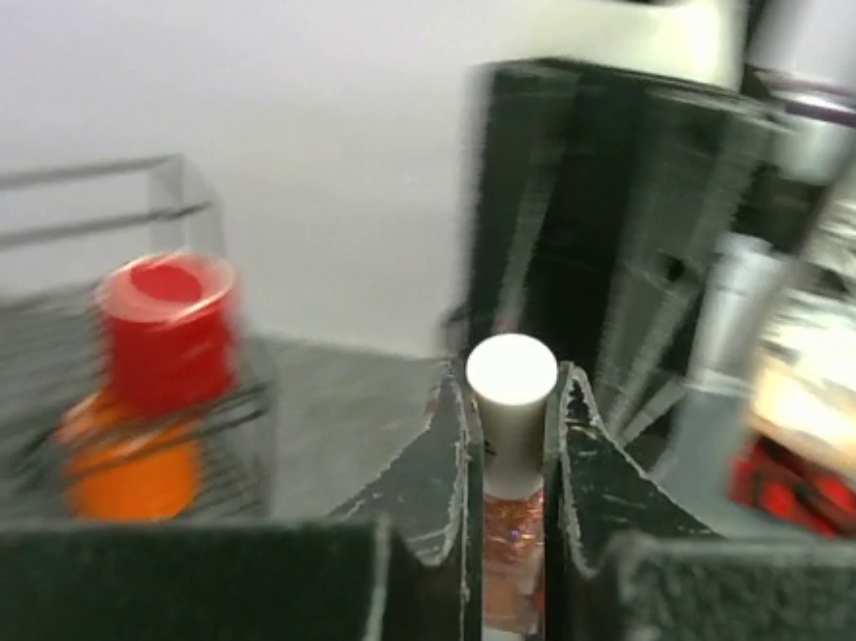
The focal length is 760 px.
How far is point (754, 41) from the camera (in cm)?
24.4
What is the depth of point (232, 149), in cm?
75.4
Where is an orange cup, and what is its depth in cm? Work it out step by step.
Pixel: (128, 477)
Opposite edges: (69, 459), (198, 453)
Size in pixels = √((198 − 69)² + (459 − 453)²) = 129 px
Real size ≈ 9.4 cm
Distance from the camera = focal length × real size / size in pixels = 760 × 9.4 / 129 = 55.4 cm
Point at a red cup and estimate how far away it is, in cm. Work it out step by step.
Pixel: (167, 304)
Opposite edges: (161, 255), (180, 410)
Size in pixels = √((180 − 161)² + (410 − 255)²) = 156 px
Real size ≈ 10.8 cm
Distance from the camera = focal length × real size / size in pixels = 760 × 10.8 / 156 = 52.6 cm
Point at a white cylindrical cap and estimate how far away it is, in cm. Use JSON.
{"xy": [511, 369], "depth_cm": 13.0}
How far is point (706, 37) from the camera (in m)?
0.19
